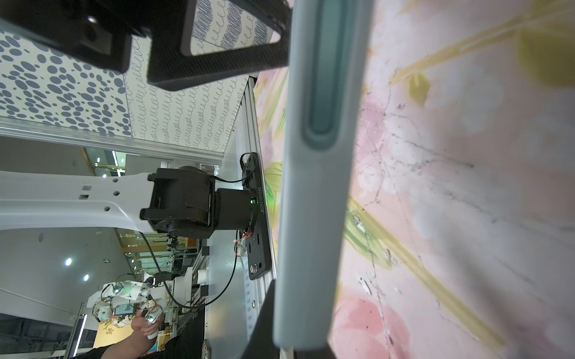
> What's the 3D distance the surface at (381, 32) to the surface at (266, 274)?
289 mm
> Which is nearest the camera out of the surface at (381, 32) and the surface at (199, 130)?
The surface at (381, 32)
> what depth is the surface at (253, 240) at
324 mm
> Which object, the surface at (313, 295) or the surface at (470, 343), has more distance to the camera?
The surface at (470, 343)
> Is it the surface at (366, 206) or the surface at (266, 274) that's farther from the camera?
The surface at (266, 274)
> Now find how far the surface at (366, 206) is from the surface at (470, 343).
78 mm
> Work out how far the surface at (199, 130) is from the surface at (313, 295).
641 mm
